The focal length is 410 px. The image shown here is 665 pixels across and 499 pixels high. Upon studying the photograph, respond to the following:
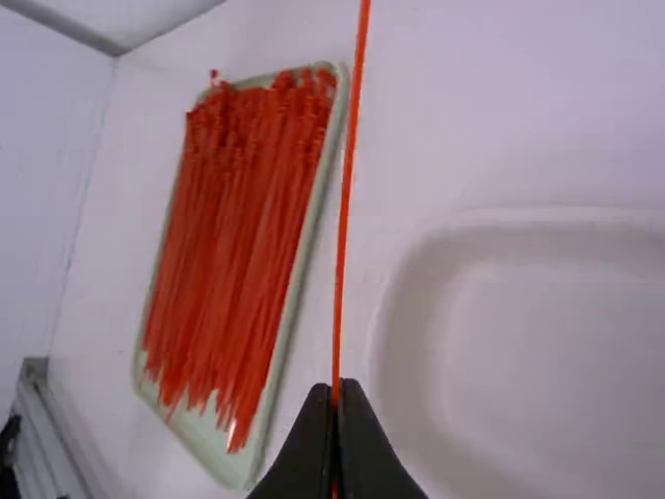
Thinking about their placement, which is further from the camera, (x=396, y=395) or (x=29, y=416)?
(x=29, y=416)

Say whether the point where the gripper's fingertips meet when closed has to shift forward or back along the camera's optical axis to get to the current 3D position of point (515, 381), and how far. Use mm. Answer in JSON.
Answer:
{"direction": "forward", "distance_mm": 115}

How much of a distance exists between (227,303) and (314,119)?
0.19 meters

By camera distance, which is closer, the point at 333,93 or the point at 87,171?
the point at 333,93

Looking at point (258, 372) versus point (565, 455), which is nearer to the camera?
point (565, 455)

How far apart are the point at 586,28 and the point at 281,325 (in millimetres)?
276

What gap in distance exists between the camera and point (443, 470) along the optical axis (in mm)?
206

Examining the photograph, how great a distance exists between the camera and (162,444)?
44.8cm

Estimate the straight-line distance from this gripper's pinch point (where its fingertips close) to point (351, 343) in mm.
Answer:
199

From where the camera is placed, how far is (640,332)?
0.18m

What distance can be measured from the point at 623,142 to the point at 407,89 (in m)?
0.15

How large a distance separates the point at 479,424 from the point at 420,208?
13.4 cm

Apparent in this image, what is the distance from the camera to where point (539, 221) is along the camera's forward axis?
181 millimetres

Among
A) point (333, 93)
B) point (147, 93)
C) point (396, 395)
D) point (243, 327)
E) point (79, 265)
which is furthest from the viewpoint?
point (79, 265)

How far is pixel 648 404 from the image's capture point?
0.564 ft

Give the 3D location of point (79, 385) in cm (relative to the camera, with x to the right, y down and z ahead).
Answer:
(-41.6, 21.4, 66.1)

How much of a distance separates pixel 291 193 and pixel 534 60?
201 millimetres

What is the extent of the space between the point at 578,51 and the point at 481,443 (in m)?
0.22

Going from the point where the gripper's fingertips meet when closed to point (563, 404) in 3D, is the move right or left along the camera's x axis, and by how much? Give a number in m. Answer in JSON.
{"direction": "right", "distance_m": 0.109}

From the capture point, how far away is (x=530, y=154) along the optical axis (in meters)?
0.23

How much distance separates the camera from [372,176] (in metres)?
0.30

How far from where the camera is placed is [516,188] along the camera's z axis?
0.750 ft

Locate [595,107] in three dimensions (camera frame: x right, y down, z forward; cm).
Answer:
(13.5, -7.5, 20.7)

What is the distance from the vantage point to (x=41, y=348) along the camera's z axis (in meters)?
0.80

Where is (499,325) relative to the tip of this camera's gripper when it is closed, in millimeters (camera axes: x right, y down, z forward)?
(89, 4, 125)

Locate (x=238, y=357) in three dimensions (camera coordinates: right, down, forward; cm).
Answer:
(-8.6, 9.3, 36.7)

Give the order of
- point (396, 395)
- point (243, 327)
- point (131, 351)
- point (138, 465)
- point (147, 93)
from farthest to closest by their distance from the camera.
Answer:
point (147, 93) > point (131, 351) > point (138, 465) > point (243, 327) > point (396, 395)
